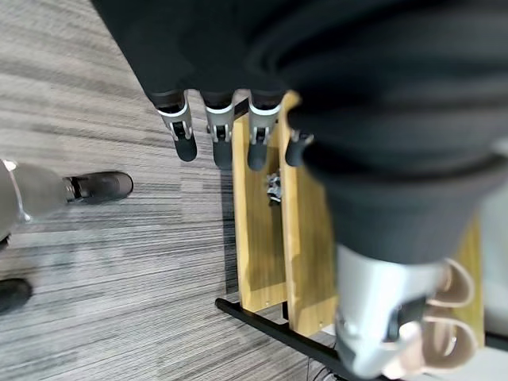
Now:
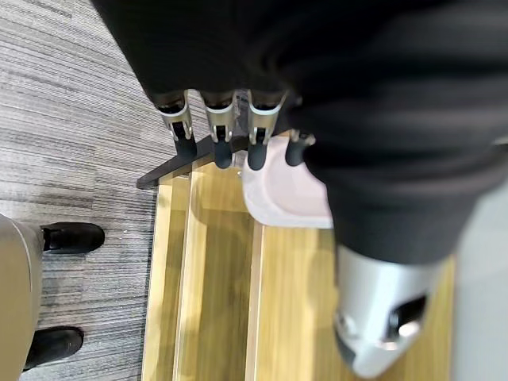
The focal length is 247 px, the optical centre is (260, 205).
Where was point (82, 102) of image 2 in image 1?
hidden
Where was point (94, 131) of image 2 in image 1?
hidden
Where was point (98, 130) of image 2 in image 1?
hidden
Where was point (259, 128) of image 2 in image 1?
on the gripper
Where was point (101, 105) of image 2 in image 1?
hidden
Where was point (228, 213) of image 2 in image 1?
hidden
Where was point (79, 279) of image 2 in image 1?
[179, 206]
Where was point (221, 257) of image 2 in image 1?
hidden
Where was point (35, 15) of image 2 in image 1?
out of view
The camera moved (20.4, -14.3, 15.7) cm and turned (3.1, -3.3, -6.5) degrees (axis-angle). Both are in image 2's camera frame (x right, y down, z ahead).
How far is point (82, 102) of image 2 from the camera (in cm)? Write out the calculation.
Same point in image 1: hidden, so can't triangulate
Estimated depth ≈ 53.3 cm
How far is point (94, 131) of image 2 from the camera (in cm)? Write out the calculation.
Same point in image 1: hidden, so can't triangulate
Estimated depth ≈ 54.4 cm
